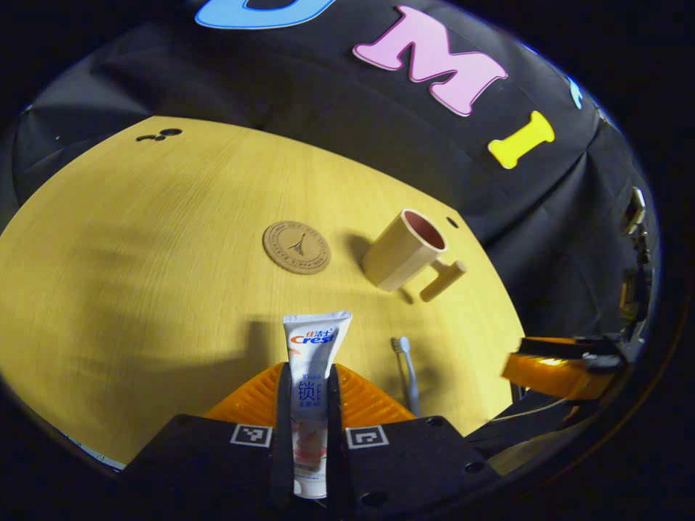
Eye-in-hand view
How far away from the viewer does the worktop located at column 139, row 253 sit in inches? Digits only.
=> 6.4
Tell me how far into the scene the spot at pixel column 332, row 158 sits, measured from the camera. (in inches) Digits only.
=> 22.7
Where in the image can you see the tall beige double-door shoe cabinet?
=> Not in the image.
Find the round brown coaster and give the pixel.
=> column 297, row 247
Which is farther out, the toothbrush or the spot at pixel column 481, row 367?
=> spot at pixel column 481, row 367
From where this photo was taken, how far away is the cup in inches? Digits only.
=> 10.5
